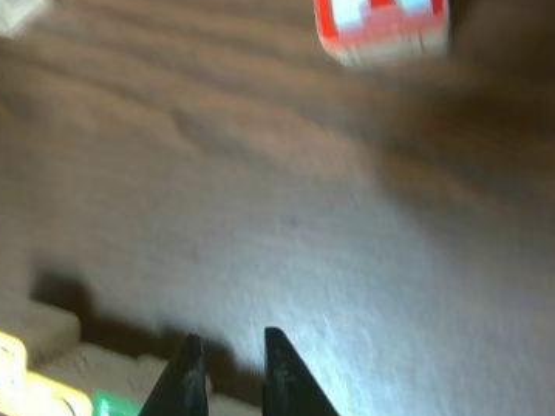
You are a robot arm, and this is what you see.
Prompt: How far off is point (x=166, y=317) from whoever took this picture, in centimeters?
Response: ~18.4 centimeters

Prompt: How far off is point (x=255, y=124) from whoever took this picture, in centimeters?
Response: ~16.6 centimeters

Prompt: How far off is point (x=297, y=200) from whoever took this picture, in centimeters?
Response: ~16.4 centimeters

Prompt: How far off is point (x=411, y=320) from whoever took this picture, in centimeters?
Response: ~15.7 centimeters

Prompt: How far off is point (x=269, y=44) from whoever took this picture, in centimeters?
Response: ~16.1 centimeters

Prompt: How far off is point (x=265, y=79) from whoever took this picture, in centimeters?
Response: ~16.3 centimeters

